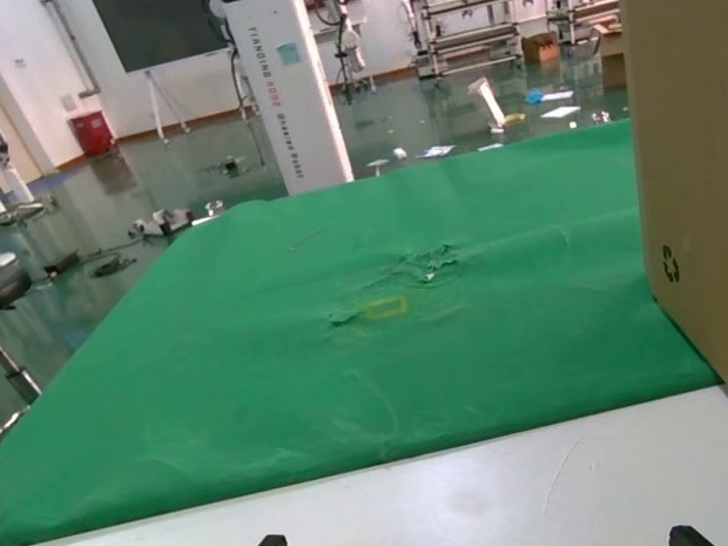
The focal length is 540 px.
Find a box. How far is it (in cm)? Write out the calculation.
Pixel: (541, 47)
Endpoints: (523, 51), (558, 45)
Size in pixels = √((558 − 523)² + (51 − 45)²) = 36 px
Physical size ≈ 38.1 cm
Depth = focal length × physical size ÷ size in pixels = 540 × 38.1 ÷ 36 = 571.5 cm
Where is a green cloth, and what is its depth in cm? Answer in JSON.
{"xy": [436, 306], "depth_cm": 44.4}
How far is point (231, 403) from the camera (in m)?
0.381
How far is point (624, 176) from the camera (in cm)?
60.3
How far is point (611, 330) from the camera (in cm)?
36.9
